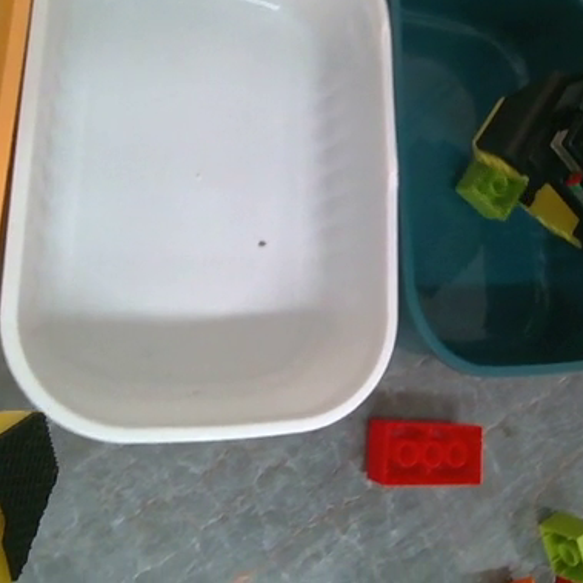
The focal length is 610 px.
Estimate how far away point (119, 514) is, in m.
0.27
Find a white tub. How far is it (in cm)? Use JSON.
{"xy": [191, 186], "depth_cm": 31.4}
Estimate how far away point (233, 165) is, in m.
0.33
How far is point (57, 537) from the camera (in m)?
0.26
